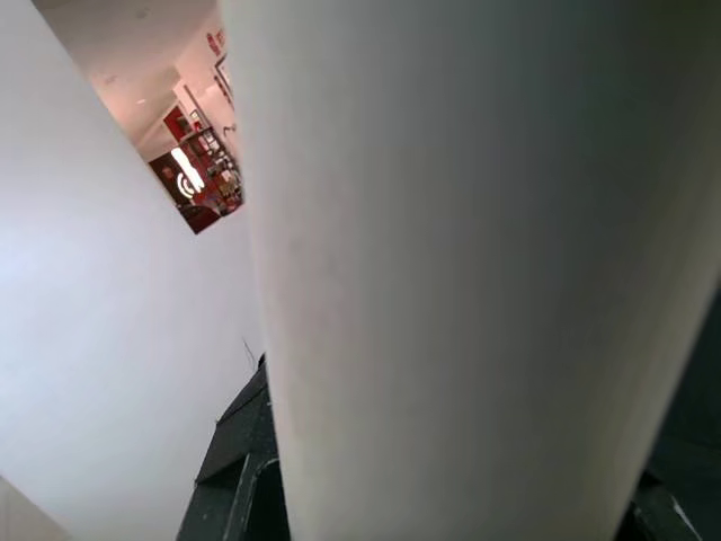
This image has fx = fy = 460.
Question: Estimate the camera's range to point <227, 455>.
A. 65 millimetres
B. 135 millimetres
C. 583 millimetres
D. 281 millimetres
Answer: A.

Question: Give the depth of point <255, 494> relative to the camera.
A. 102 millimetres
B. 171 millimetres
C. 61 millimetres
Answer: C.

Question: Point <657, 324> and point <227, 455>: distance?
A. 95 millimetres
B. 58 millimetres
C. 36 millimetres
Answer: B.

Question: depth of point <353, 405>
A. 33 millimetres
B. 55 millimetres
Answer: B.

Question: How far away from the viewer does point <657, 324> sit?
A. 76 millimetres
B. 51 millimetres
C. 35 millimetres
Answer: B.

Question: Need depth of point <433, 407> from the camera.
A. 52 millimetres
B. 14 millimetres
C. 27 millimetres
Answer: A.

